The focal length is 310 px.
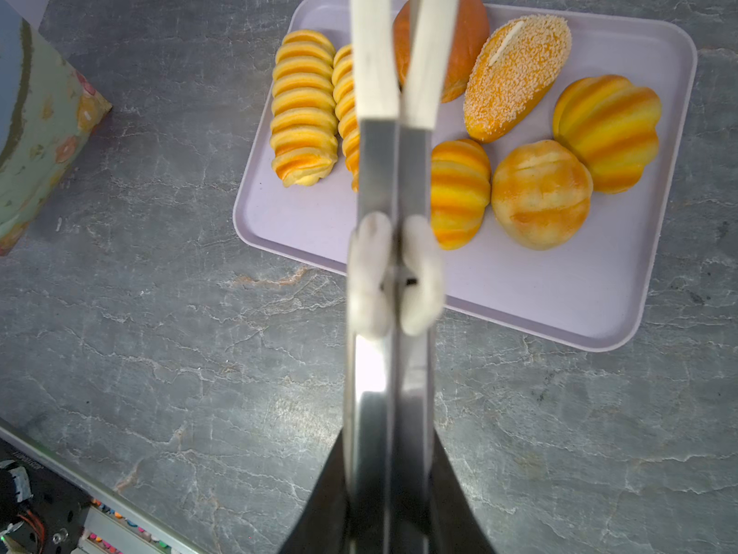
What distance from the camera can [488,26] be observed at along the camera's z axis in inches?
10.30

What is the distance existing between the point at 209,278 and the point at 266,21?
0.288 metres

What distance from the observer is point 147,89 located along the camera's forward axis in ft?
1.306

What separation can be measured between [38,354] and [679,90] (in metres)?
0.720

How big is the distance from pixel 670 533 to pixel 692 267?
0.191 metres

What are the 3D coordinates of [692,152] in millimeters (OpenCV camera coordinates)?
(271, -98, 242)

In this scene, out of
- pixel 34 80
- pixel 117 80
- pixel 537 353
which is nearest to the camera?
pixel 537 353

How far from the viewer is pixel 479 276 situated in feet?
0.901

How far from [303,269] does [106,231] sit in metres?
0.265

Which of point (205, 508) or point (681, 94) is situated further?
point (205, 508)

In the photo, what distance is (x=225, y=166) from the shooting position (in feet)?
1.174

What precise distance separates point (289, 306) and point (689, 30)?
0.434m

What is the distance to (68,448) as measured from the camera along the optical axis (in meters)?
0.376

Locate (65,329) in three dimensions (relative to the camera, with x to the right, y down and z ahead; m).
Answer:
(-0.363, 0.059, 0.395)

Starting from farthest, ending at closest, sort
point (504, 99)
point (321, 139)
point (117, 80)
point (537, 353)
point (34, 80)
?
point (117, 80), point (34, 80), point (321, 139), point (537, 353), point (504, 99)

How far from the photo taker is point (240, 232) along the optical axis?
0.327 meters

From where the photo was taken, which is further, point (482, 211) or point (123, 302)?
point (123, 302)

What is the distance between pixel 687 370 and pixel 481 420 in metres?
0.163

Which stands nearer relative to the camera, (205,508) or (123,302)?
(205,508)

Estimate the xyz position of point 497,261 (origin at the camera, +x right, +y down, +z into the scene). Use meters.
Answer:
(0.116, -0.014, 0.271)

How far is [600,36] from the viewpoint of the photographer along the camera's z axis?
10.39 inches

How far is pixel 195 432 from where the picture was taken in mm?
337

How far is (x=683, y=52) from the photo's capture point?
0.242 meters
